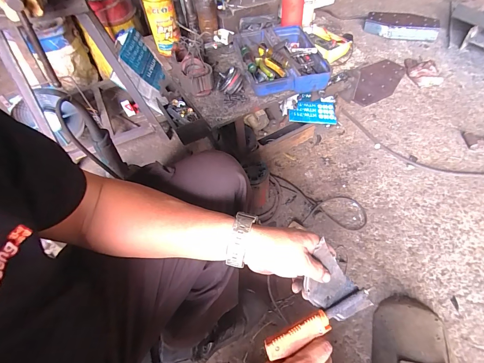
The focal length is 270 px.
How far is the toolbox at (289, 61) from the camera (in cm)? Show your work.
Edges: (242, 66), (330, 66)
Physical size ~ 27.2 cm
Apparent size = 330 - 242 = 88 px
Depth = focal length * physical size / apparent size = 270 * 27.2 / 88 = 83.5 cm
